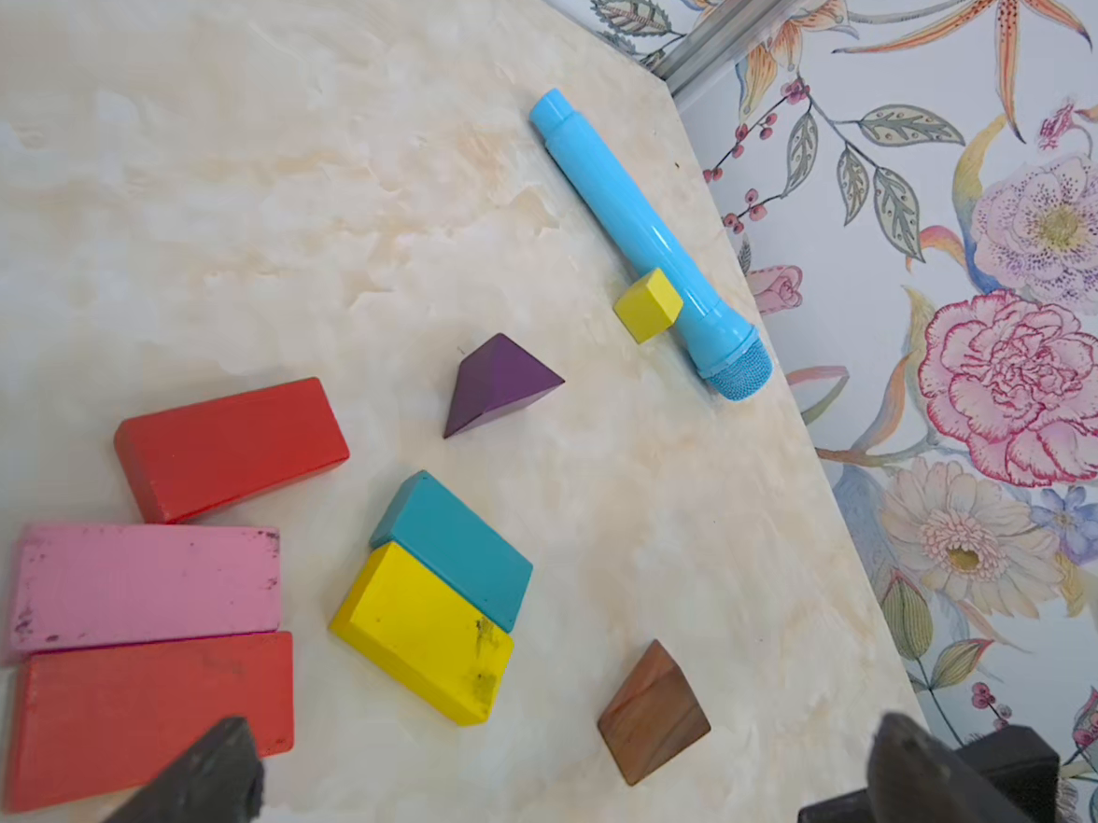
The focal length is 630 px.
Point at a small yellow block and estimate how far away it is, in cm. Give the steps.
Position in the image: (404, 620)
Opposite edges: (356, 581), (498, 688)
Size in pixels = √((498 - 356)² + (688 - 581)²) = 178 px
Physical size ≈ 6.2 cm
Distance = focal length · physical size / size in pixels = 630 · 6.2 / 178 = 21.9 cm
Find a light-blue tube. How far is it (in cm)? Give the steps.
Position in the image: (722, 340)
Opposite edges: (551, 90), (755, 392)
Size in pixels = √((755 - 551)² + (392 - 90)²) = 364 px
Physical size ≈ 23.2 cm
Distance = focal length · physical size / size in pixels = 630 · 23.2 / 364 = 40.2 cm
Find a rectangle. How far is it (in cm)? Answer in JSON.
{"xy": [112, 585], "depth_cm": 15.6}
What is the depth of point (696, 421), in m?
0.428
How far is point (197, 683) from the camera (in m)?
0.161
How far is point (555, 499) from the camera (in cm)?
30.2
